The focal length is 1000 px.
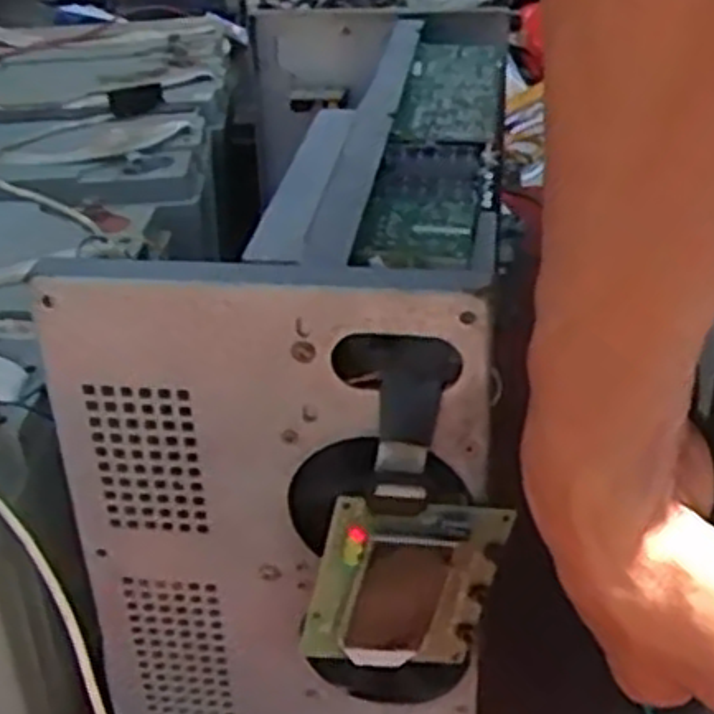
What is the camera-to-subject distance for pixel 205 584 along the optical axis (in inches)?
18.02

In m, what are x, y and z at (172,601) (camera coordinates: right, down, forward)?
(-0.085, 0.112, 0.467)

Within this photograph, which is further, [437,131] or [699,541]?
[437,131]

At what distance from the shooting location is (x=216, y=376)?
0.394 m

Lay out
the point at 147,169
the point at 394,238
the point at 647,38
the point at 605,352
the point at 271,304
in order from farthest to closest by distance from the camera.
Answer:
the point at 147,169, the point at 394,238, the point at 271,304, the point at 605,352, the point at 647,38

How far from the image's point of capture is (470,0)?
4.813ft

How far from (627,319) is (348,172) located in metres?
0.208

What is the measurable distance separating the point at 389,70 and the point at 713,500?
37.6 cm

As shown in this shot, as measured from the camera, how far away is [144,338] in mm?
387

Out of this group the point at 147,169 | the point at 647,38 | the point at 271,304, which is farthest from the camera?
the point at 147,169

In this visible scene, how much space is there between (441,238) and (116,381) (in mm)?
148

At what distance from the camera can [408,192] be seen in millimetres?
468

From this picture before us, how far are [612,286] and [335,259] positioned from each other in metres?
0.135

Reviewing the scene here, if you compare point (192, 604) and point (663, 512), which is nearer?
point (663, 512)

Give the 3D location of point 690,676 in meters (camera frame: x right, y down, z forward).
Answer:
(0.102, 0.098, 0.319)

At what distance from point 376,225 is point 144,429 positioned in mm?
132

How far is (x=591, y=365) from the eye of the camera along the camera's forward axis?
29.3 centimetres

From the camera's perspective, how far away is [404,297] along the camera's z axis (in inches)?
14.36

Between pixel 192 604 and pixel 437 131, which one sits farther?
pixel 437 131

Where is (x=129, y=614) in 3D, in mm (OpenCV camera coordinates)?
(-107, 121, 476)

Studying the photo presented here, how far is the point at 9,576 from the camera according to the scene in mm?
465

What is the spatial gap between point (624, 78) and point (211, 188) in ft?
2.073

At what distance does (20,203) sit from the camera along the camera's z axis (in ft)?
2.383
